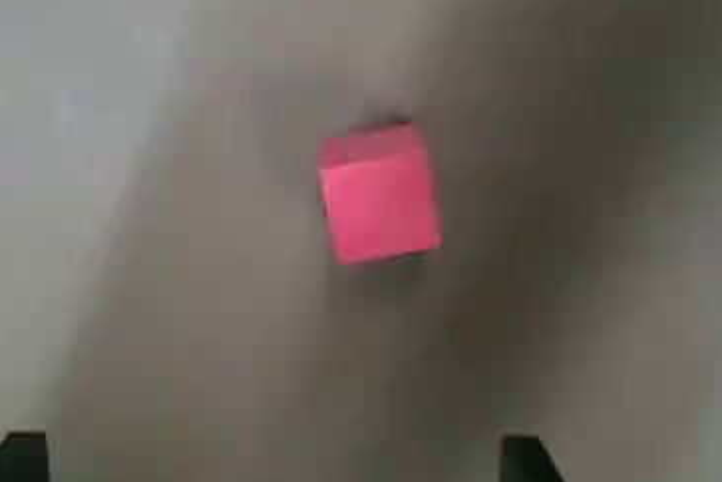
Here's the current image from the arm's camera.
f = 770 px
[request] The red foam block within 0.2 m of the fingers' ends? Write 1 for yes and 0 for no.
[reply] 0
